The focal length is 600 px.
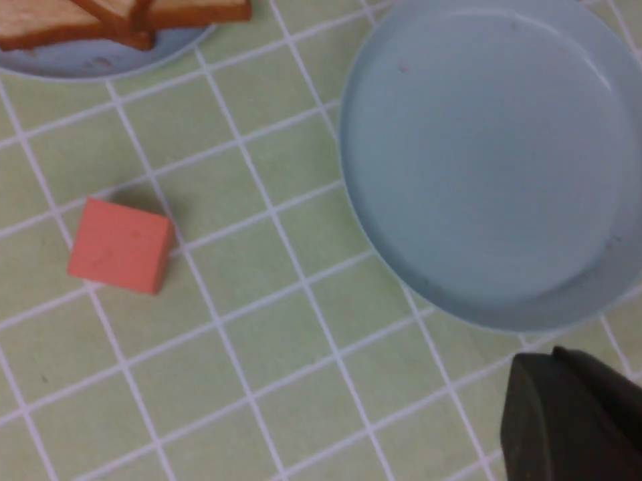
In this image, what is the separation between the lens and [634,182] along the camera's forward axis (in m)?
0.344

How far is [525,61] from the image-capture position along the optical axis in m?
0.349

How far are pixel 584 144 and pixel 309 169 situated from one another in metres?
0.159

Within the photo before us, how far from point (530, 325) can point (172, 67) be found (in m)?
0.230

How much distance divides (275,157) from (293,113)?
1.05 inches

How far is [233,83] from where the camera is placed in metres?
0.322

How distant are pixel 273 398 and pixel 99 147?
15.4 centimetres

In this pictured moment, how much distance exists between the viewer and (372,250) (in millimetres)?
320

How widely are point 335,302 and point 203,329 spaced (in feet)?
0.224

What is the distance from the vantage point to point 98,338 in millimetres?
293

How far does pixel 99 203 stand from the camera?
0.267 m

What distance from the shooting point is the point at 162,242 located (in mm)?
269

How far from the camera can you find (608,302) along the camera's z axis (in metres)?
0.318

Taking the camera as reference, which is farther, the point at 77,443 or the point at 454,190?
the point at 454,190

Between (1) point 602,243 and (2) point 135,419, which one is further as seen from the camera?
(1) point 602,243

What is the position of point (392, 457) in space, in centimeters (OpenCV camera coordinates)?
(3.6, 11.0, 30.6)

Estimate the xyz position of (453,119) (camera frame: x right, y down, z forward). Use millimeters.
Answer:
(73, -67, 338)

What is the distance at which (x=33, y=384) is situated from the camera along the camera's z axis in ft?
0.936

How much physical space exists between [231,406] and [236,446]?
0.064ft

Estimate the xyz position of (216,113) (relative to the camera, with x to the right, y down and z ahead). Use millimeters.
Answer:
(-55, -67, 318)

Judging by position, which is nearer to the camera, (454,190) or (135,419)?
(135,419)
